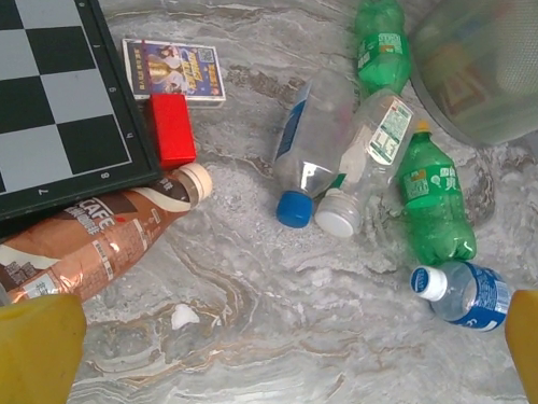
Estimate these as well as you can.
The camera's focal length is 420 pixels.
Q: If the photo were flipped upside down, which of the red block at 170,122 or the brown bottle at 80,249 would end up nearer the bottom edge?
A: the red block
Q: If air were blown at the red block at 170,122 from the outside inward toward the photo's middle, which way would the red block at 170,122 be pushed, right or left?
A: right
Q: From the camera's view, to catch the blue-capped bottle at 467,294 before it topples sideways into the red block at 170,122, put the support on its right or left side?
A: left
Q: From the camera's viewpoint, would 'go right of the brown bottle at 80,249' be a good hint for finding the blue-capped bottle at 467,294?
A: yes
